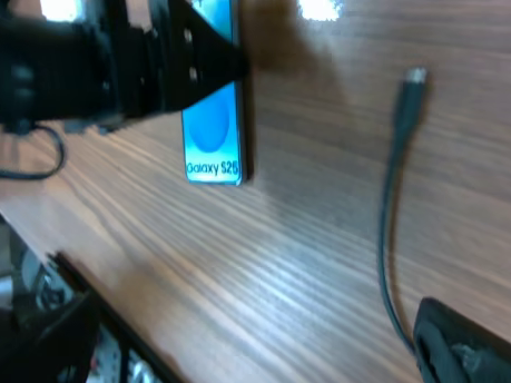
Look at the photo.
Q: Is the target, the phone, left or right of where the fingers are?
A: Left
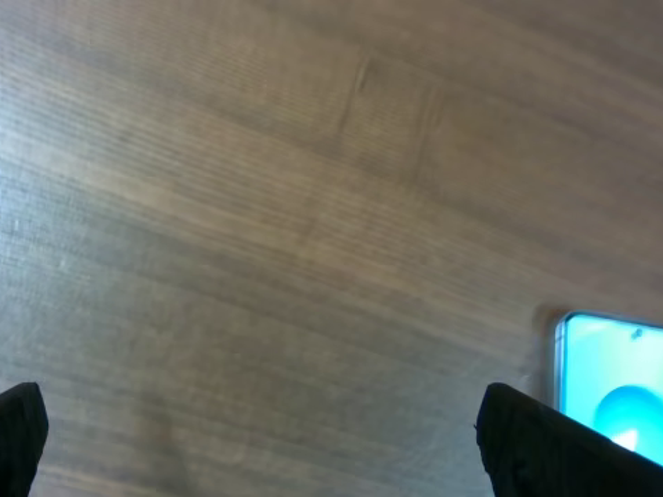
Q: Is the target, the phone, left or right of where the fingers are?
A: Right
